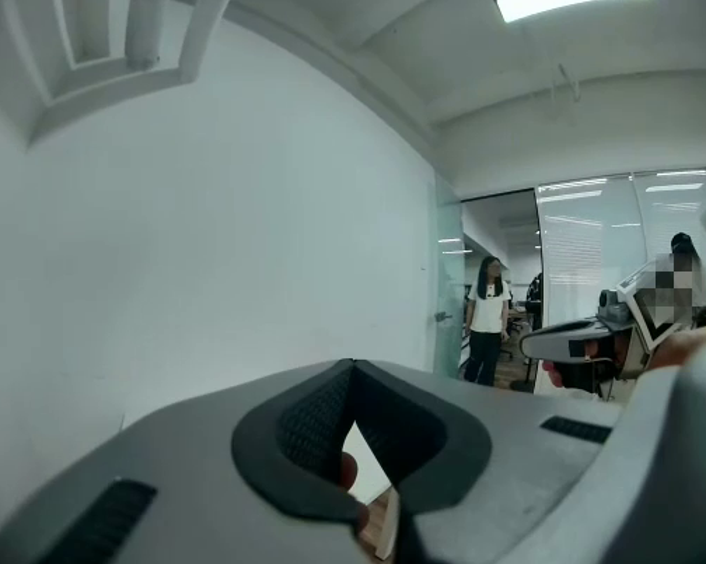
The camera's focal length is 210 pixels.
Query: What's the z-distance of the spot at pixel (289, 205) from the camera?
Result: About 88 centimeters.
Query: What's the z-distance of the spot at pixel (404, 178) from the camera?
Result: About 155 centimeters.
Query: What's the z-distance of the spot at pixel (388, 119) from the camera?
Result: About 165 centimeters.
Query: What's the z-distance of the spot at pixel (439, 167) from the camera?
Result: About 247 centimeters.
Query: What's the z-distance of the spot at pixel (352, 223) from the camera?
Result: About 116 centimeters.
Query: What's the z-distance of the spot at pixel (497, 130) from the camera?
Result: About 193 centimeters.
